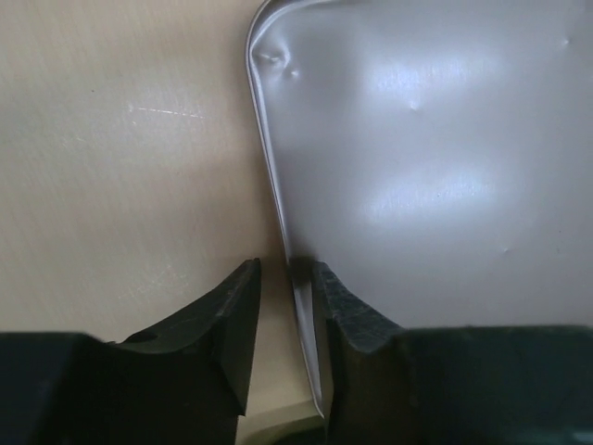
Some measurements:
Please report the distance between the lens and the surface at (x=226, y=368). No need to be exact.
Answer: Estimated at 10cm.
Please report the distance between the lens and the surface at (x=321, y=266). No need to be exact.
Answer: Estimated at 14cm.
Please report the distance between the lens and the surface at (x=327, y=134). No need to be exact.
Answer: Estimated at 14cm.
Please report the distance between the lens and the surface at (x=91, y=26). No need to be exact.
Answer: Estimated at 12cm.
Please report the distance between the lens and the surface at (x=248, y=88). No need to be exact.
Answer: Estimated at 13cm.
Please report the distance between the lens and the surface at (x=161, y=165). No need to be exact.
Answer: Estimated at 13cm.
